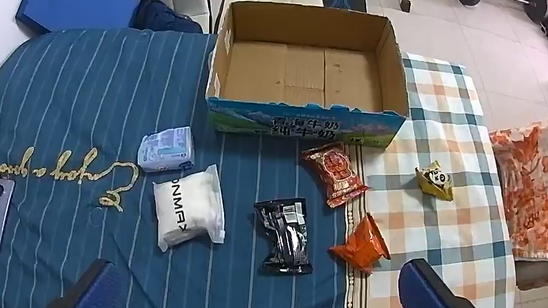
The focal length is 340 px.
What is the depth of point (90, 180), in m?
0.565
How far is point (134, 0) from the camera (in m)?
1.028
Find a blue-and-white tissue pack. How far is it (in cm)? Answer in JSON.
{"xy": [167, 149], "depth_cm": 56.1}
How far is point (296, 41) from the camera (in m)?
0.694
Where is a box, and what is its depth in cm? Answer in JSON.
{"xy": [291, 70], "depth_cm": 67.4}
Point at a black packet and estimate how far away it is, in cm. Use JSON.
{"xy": [283, 218], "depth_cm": 52.7}
